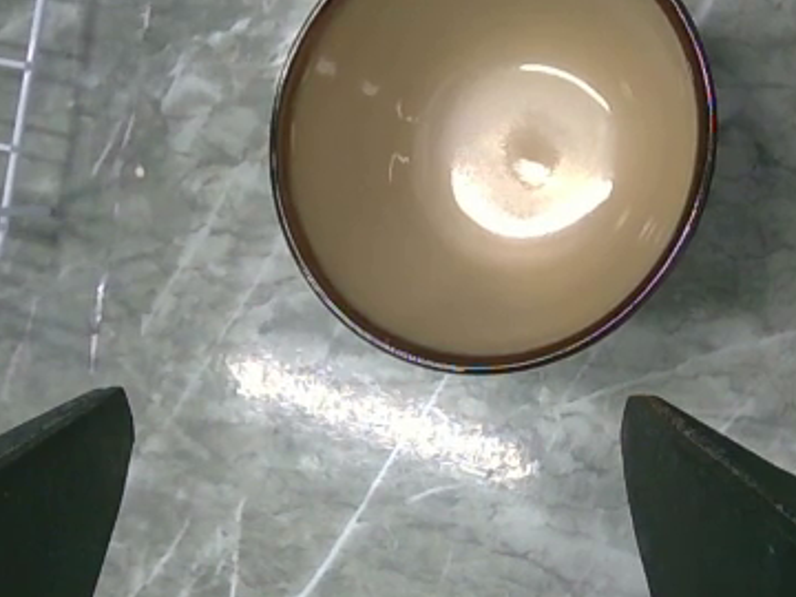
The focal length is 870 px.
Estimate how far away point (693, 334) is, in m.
0.249
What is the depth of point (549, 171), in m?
0.252
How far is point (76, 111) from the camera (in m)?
0.332
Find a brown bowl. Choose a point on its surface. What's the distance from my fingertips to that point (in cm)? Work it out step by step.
Where the fingertips would meet: pixel (370, 413), depth: about 14.9 cm
Brown bowl: pixel (496, 131), depth: about 25.6 cm
Ahead = object depth - fingertip depth = 25.6 - 14.9 = 10.7 cm
Right of the fingertips: about 3.3 cm
Down from the fingertips: about -7.0 cm
Total distance = sqrt(ahead^2 + right^2 + down^2) = sqrt(10.7^2 + 3.3^2 + (-7.0)^2) = 13.2 cm
